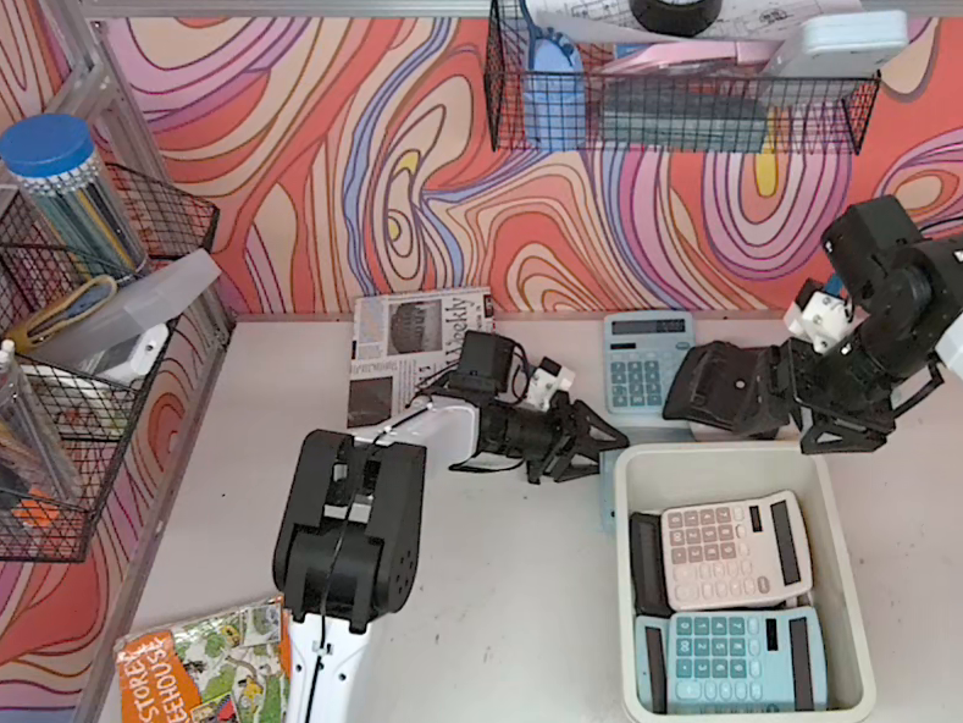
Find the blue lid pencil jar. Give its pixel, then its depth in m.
(54, 158), 0.703 m
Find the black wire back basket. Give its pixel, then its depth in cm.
(543, 97), 80.9 cm
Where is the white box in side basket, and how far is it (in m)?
(122, 340), 0.736 m
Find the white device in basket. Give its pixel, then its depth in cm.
(839, 42), 72.2 cm
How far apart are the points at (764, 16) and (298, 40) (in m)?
0.50
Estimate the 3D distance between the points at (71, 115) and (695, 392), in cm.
71.7
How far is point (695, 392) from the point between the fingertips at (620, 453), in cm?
11.7
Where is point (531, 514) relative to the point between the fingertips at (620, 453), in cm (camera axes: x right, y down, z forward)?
-10.2, 6.8, -2.7
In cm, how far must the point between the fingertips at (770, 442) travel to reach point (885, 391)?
14.2
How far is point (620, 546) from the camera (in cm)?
84.4
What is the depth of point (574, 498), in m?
1.04
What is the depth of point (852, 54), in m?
0.72
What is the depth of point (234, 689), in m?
0.84
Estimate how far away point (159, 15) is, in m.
0.93
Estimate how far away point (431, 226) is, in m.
1.15
